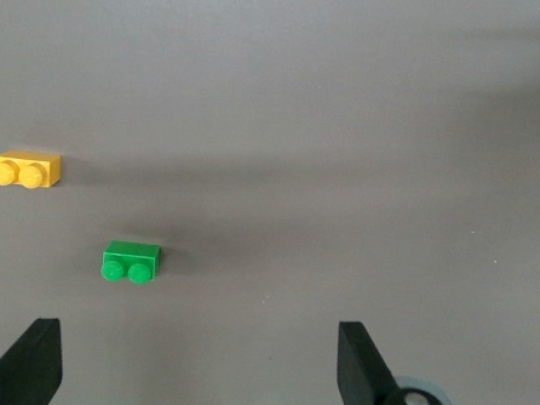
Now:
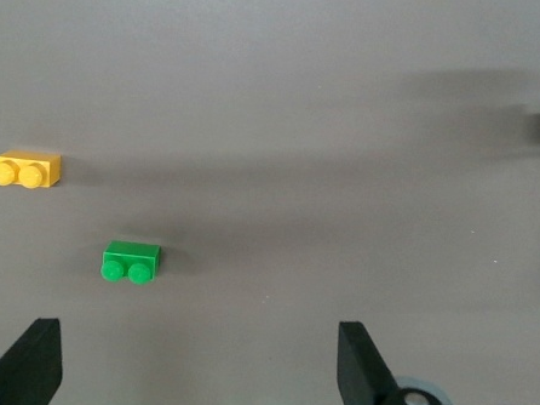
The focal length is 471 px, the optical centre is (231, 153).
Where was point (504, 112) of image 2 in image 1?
[504, 112]
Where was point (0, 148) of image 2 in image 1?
[0, 148]
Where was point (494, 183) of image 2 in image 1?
[495, 184]
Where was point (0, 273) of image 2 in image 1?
[0, 273]
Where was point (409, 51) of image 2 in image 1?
[410, 51]
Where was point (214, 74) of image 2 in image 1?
[215, 74]
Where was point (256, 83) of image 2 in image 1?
[256, 83]
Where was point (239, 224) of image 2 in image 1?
[239, 225]
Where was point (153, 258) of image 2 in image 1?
[153, 258]
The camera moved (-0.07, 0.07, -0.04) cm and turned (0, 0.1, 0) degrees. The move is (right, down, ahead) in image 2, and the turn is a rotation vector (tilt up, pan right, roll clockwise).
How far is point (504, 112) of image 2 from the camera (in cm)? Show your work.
Match in image 1: (504, 112)
Lens distortion: small
Corrected for the turn = (504, 112) rotated by (0, -0.1, 0) degrees = (503, 112)
Parallax in x = 503 − 504 = -1 px, too small to triangulate
Depth ≈ 56.5 cm
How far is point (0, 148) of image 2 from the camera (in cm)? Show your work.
Match in image 1: (0, 148)
Lens distortion: small
Corrected for the turn = (0, 148) rotated by (0, -0.1, 0) degrees = (-1, 148)
Parallax in x = -1 − 0 = -1 px, too small to triangulate
Depth ≈ 56.9 cm
